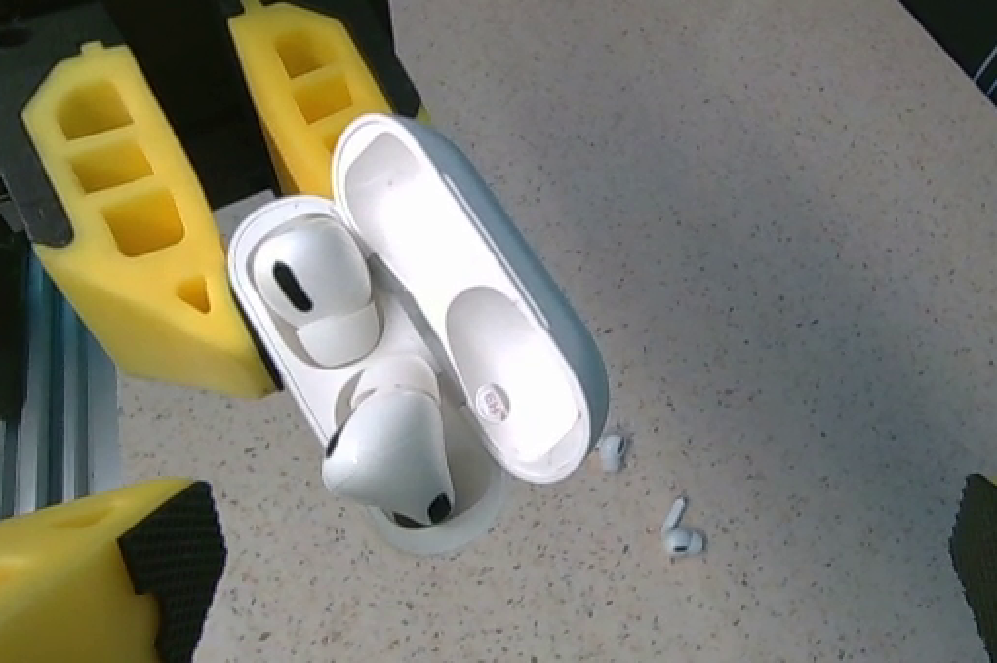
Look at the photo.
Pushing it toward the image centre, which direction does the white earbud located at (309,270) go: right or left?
right
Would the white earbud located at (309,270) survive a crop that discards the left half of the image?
no
